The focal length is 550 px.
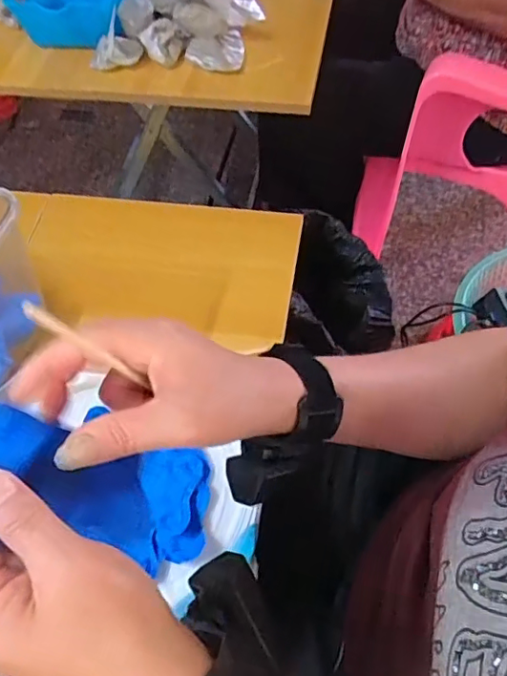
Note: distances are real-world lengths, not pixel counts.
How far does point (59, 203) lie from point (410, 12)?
0.56 metres

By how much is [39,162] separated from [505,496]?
1.36 m

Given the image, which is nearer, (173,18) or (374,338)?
(173,18)

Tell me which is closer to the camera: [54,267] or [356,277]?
[54,267]

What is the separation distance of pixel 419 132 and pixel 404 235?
40.5 centimetres

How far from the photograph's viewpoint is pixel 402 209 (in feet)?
3.90

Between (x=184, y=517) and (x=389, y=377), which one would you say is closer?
(x=389, y=377)

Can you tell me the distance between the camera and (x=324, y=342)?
76.7 cm

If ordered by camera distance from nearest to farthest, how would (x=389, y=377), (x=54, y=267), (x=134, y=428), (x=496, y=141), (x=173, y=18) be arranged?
1. (x=134, y=428)
2. (x=389, y=377)
3. (x=54, y=267)
4. (x=173, y=18)
5. (x=496, y=141)

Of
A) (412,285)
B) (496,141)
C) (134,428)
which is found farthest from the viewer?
(412,285)

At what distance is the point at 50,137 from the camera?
137.7cm

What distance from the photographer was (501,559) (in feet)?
0.88

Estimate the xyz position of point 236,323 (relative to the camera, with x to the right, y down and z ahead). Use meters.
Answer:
(-0.017, -0.015, 0.559)

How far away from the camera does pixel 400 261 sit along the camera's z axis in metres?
1.12

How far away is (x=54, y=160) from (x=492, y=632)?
137.1 cm

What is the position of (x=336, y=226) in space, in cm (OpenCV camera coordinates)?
(12.8, -17.1, 85.2)

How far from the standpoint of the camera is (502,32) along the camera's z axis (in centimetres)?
67.2

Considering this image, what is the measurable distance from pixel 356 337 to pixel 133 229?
1.388 ft

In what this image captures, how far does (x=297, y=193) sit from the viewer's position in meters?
1.05

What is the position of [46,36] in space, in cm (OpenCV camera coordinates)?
(-27.9, -40.5, 74.7)

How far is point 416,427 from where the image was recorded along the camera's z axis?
0.38 m

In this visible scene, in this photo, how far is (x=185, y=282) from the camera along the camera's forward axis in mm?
567

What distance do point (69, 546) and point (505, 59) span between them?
0.78m
